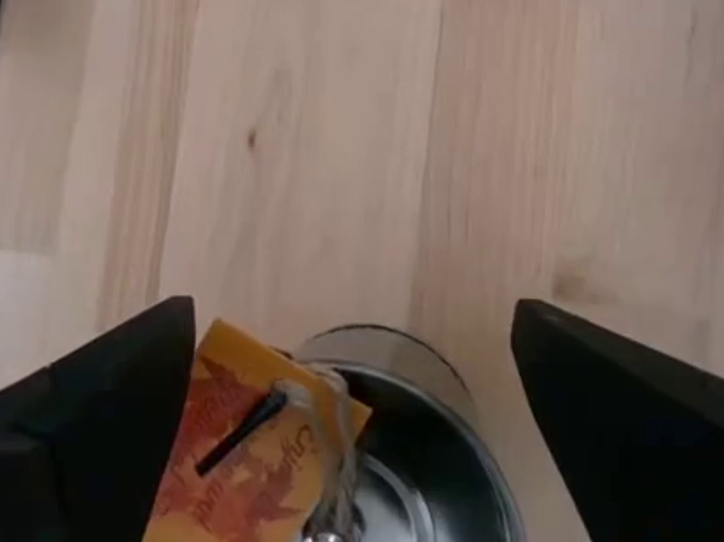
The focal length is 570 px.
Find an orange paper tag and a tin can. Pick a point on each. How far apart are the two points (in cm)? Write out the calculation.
Orange paper tag: pixel (245, 506), depth: about 9.5 cm
Tin can: pixel (432, 490), depth: about 10.5 cm
Offset in the image plane: about 3.4 cm
Depth offset = 10.5 - 9.5 = 1.0 cm
Total distance = sqrt(offset in the image plane^2 + depth offset^2) = sqrt(3.4^2 + 1.0^2) = 3.5 cm
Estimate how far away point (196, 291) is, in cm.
21.3
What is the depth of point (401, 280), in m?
0.198
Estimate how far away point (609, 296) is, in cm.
18.4
